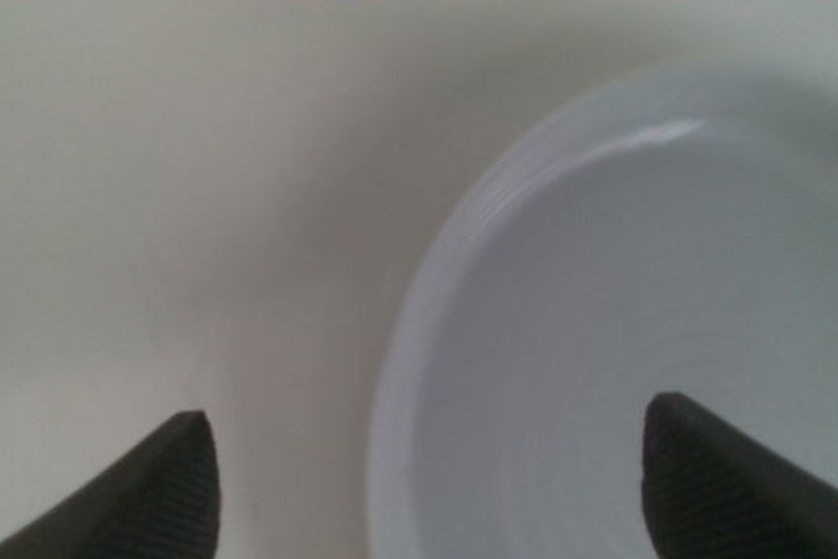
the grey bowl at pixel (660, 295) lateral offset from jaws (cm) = right by 6.4
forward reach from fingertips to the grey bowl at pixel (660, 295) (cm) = 7.6
